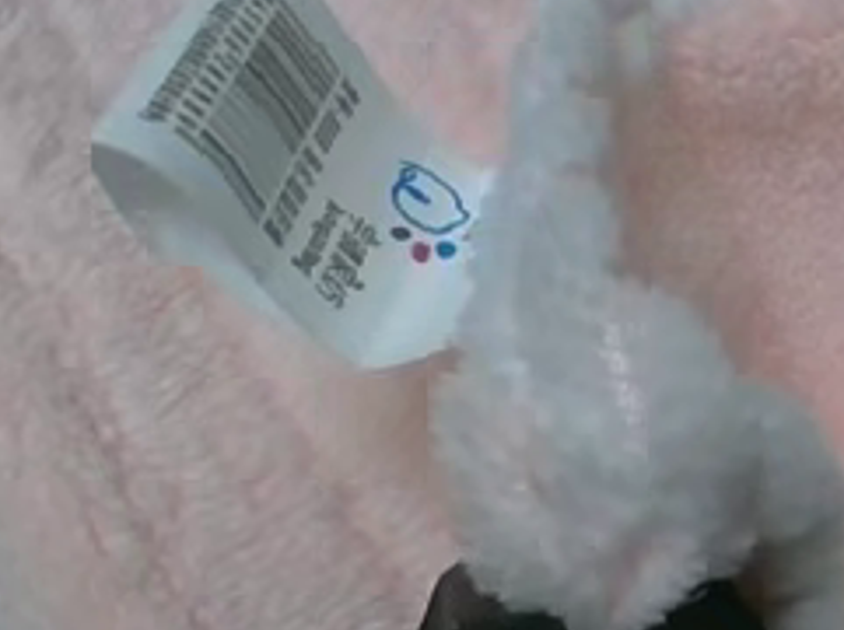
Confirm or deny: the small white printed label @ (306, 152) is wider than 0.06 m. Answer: nope
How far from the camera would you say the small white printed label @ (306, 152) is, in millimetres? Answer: 96 mm, roughly.
